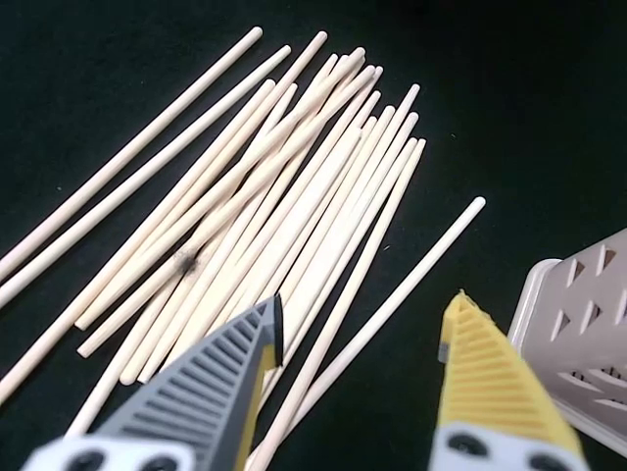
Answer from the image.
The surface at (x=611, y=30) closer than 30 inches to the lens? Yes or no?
yes

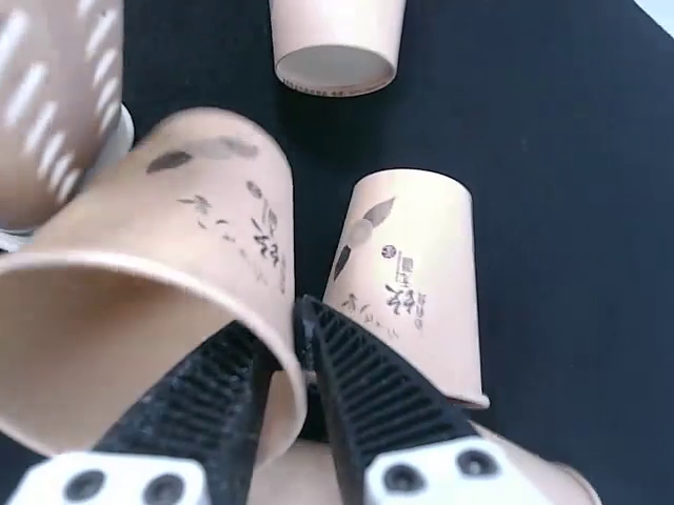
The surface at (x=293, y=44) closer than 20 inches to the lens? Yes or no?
yes

